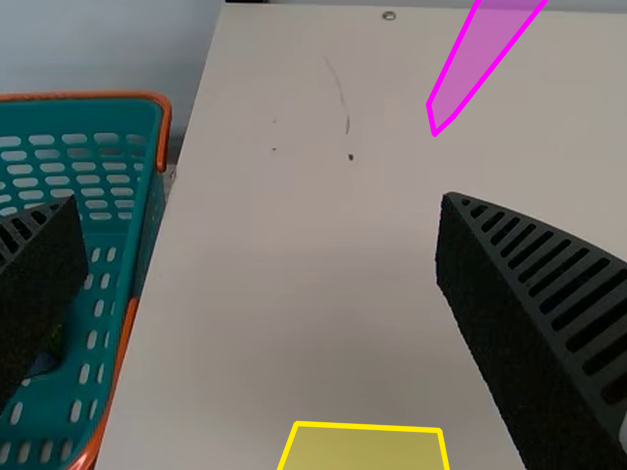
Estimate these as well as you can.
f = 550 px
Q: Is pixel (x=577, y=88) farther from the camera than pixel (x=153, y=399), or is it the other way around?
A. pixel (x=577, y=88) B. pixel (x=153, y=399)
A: A
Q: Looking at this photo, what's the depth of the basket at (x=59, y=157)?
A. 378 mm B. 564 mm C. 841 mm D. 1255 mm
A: B
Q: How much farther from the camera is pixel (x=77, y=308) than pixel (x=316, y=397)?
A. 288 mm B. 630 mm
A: A
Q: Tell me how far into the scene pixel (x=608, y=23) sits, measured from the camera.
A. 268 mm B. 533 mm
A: B
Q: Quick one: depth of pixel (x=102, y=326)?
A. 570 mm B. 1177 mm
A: A
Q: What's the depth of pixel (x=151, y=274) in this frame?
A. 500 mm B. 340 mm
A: B
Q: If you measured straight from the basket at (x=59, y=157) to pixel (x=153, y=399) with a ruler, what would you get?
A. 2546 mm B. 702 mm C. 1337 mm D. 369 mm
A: D
